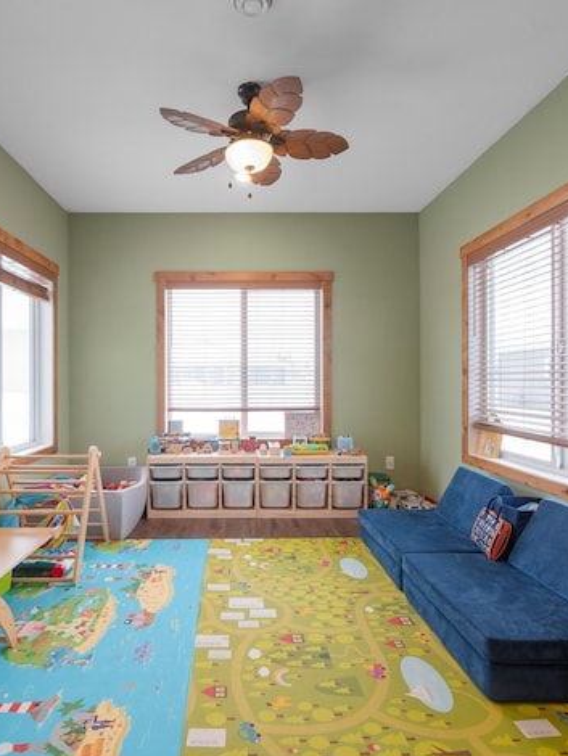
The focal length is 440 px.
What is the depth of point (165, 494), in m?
4.102
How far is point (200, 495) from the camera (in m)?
4.113
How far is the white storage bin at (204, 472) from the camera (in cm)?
410.9
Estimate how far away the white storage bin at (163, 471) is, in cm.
410.5
